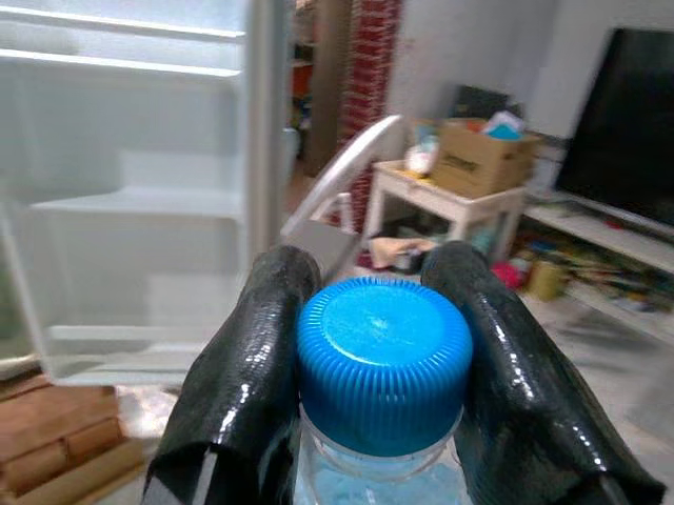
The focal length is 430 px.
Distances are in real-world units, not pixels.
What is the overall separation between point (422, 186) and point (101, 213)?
3.935ft

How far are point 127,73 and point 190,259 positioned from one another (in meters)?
0.305

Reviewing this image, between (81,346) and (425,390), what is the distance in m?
0.793

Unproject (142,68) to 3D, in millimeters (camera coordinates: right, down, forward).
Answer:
(-243, -228, 529)

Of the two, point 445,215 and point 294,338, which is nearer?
point 294,338

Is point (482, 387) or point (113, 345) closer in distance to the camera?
point (482, 387)

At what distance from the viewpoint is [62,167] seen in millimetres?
621

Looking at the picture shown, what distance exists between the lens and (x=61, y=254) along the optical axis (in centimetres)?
64.7

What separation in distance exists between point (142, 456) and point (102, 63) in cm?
80.8

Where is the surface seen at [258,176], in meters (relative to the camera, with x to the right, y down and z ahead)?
(-0.109, -0.105, 0.603)

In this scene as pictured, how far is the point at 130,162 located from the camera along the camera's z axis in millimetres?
631

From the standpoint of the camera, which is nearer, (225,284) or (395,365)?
(395,365)

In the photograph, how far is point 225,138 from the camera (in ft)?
2.046

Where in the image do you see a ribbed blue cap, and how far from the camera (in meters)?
[384,364], 0.062 meters

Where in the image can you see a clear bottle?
[379, 479]

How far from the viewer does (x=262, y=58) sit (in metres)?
0.536

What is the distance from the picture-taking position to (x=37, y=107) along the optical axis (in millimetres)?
574

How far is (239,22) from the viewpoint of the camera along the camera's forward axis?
20.57 inches

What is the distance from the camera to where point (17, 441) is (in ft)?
2.487
